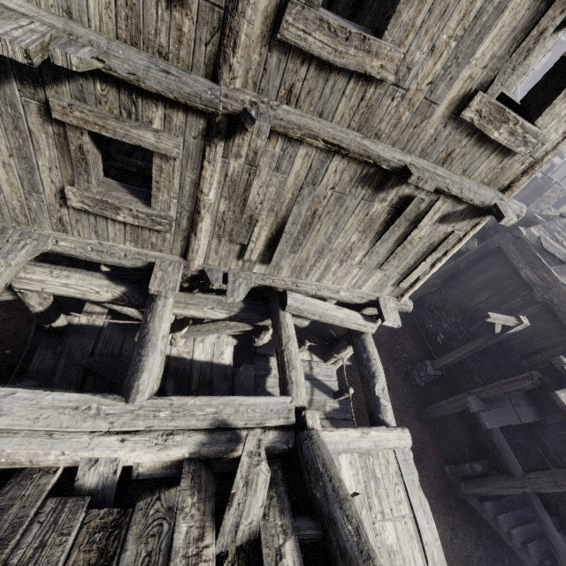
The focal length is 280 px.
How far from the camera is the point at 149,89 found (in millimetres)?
3000

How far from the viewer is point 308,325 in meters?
7.24

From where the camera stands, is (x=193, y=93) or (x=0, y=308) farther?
(x=0, y=308)

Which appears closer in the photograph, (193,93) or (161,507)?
(161,507)

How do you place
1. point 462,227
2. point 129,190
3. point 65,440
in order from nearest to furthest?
point 65,440 < point 129,190 < point 462,227

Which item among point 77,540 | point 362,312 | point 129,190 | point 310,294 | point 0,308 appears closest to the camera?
point 77,540

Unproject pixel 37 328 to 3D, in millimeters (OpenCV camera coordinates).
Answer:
(-5440, 1010, 6273)

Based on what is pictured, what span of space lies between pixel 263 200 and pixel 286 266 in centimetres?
153

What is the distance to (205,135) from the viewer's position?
3482mm

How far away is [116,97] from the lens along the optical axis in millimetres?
3139

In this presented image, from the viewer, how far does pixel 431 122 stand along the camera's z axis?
3.57m

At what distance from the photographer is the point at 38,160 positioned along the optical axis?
3.53 meters

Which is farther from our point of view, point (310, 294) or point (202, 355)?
point (202, 355)

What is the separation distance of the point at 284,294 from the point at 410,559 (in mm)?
4289

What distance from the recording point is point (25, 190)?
12.4ft

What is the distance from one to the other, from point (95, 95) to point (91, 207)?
57.7 inches

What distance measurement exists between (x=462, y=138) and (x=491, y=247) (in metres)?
9.19

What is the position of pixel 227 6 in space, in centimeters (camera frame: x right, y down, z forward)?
(-52, -260, 266)

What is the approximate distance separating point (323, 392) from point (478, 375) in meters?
7.19

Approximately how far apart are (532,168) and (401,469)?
5094mm

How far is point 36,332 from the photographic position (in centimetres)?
805

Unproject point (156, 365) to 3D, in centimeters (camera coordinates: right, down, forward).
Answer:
(-174, 114, 390)

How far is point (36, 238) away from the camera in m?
4.19
